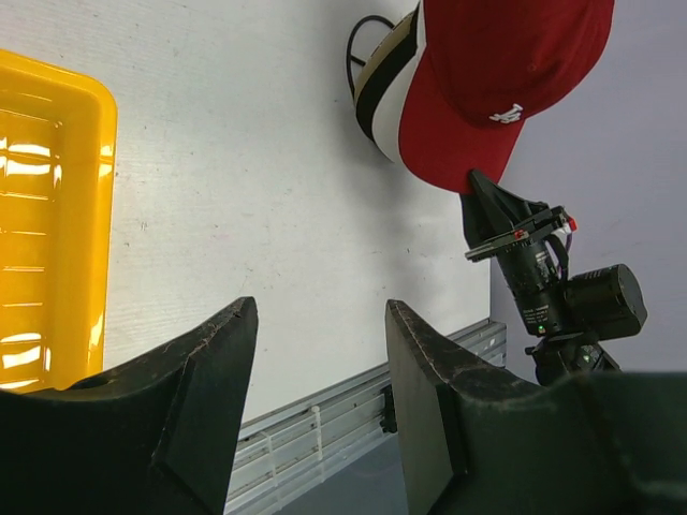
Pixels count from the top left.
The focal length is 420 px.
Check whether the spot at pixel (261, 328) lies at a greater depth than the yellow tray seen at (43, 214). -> yes
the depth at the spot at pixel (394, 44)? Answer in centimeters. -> It's roughly 41 centimeters from the lens.
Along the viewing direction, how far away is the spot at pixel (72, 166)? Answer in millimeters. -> 276 millimeters or so.
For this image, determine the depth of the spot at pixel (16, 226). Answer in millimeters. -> Looks like 283 millimeters.
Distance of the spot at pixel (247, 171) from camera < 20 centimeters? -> no
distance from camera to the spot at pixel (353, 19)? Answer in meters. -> Somewhere near 0.51 meters.
